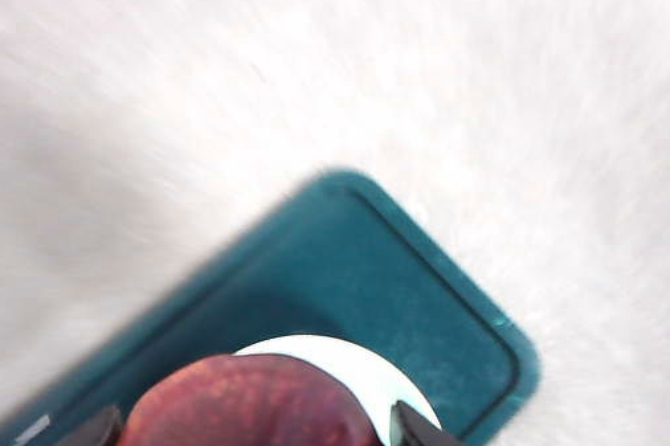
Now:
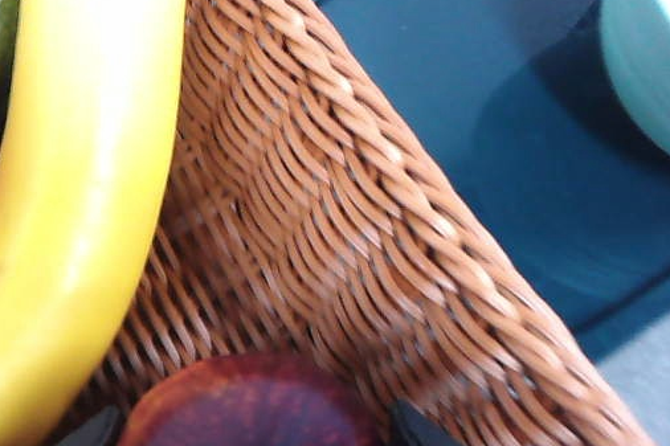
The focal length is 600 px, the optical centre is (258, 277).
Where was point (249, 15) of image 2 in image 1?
out of view
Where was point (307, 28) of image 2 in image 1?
out of view
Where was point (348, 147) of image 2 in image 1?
out of view
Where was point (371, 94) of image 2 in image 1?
out of view
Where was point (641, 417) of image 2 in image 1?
out of view
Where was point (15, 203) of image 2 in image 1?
out of view
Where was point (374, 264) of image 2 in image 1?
out of view
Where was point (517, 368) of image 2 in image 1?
out of view
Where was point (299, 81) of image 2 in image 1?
out of view
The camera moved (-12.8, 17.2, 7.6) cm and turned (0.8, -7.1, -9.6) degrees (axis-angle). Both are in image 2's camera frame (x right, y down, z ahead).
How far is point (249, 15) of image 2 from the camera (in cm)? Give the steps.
Match in image 1: out of view, so can't triangulate
Estimated depth ≈ 15.6 cm
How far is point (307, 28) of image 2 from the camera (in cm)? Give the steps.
Match in image 1: out of view, so can't triangulate
Estimated depth ≈ 14.8 cm
